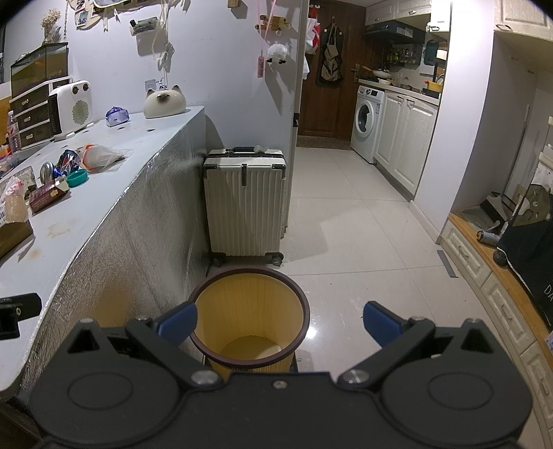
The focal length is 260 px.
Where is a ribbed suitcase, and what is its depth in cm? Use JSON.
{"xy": [244, 183], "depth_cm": 103.1}
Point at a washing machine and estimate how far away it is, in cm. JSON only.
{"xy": [369, 108], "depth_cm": 240.1}
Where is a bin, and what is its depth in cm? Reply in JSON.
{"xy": [252, 325], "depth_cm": 67.7}
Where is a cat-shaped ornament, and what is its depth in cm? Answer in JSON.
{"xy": [162, 103], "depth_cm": 79.8}
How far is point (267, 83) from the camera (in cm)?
98.3
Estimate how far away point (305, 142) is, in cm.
297.3
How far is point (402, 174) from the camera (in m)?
2.017
